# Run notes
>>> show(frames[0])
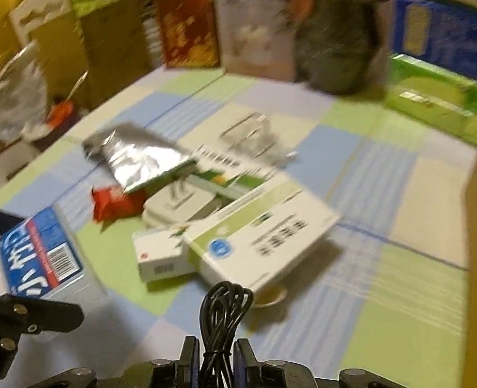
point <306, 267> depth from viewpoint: 318 millimeters
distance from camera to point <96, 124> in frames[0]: 552 millimeters
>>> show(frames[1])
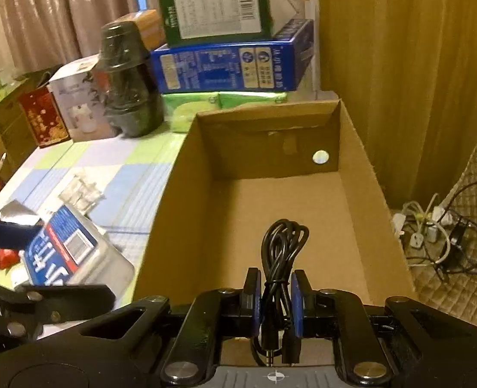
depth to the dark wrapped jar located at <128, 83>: 623 millimeters
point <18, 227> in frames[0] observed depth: 221 millimeters
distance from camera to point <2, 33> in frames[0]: 1182 millimeters
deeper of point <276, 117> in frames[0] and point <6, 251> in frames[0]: Point <276, 117> in frames[0]
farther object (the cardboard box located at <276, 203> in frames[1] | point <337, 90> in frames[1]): Point <337, 90> in frames[1]
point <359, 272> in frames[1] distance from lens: 365 millimeters
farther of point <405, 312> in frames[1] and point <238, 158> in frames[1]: Point <238, 158> in frames[1]
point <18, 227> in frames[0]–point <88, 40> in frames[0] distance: 1101 millimeters
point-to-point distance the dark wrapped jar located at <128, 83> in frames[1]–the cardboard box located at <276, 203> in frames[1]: 406 millimeters
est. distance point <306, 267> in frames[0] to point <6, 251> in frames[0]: 244 millimeters
